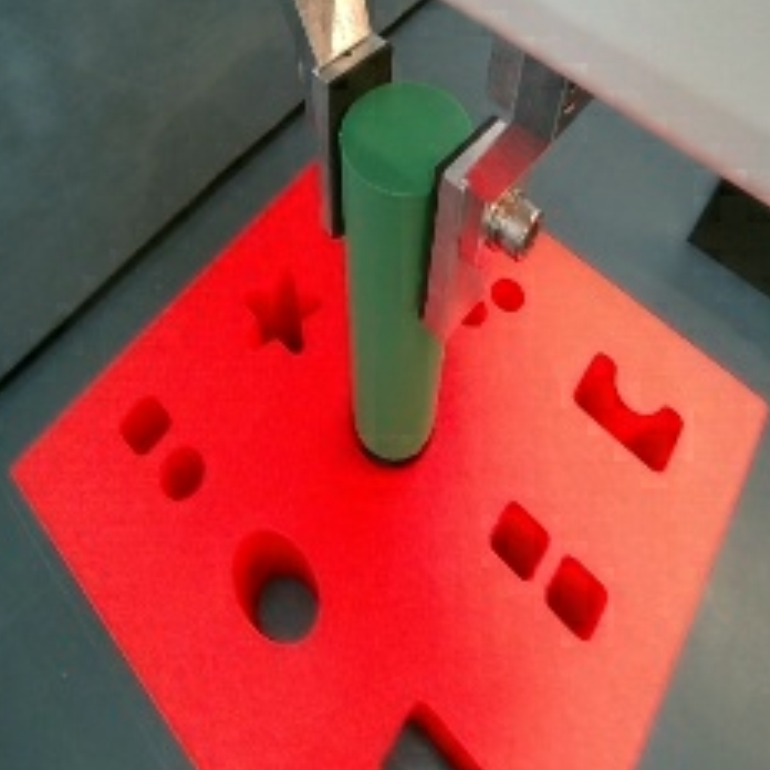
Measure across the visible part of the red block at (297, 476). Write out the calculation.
True size: about 24.8 cm
Opposite edges: (84, 397), (687, 623)
Apparent size = sqrt((687 - 84)^2 + (623 - 397)^2) = 644 px
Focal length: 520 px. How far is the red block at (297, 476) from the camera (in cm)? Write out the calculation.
Distance from the camera = focal length * true size / apparent size = 520 * 24.8 / 644 = 20.0 cm
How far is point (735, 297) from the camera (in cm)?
30.8
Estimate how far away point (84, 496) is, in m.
0.21
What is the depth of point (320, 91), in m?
0.13
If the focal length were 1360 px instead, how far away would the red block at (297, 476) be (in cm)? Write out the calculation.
Distance from the camera = focal length * true size / apparent size = 1360 * 24.8 / 644 = 52.4 cm
